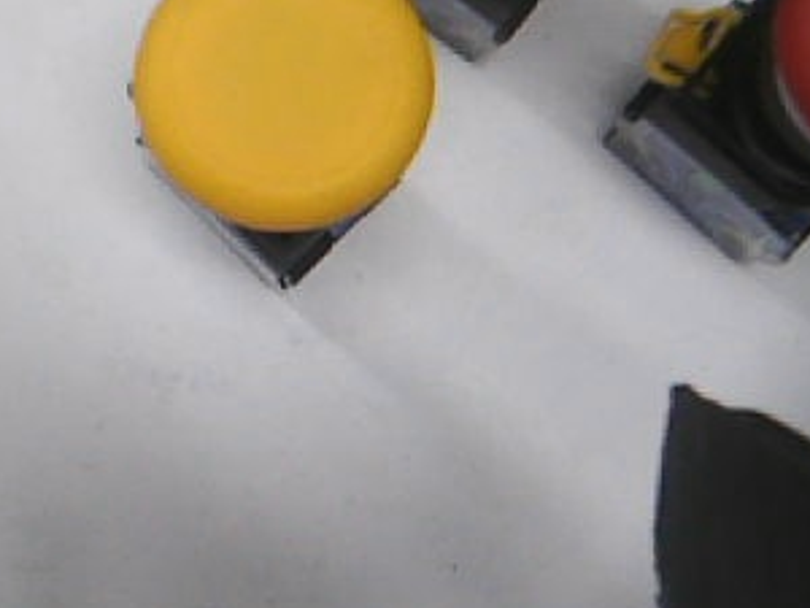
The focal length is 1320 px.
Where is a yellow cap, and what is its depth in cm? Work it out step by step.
Pixel: (282, 66)
Edges: (152, 17), (415, 149)
Size in the image = sqrt((415 - 152)^2 + (149 - 17)^2) = 294 px
Real size: about 3.7 cm
Depth = focal length * real size / size in the image = 1320 * 3.7 / 294 = 16.6 cm
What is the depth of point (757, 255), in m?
0.227
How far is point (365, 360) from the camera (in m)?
0.234
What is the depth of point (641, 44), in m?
0.243
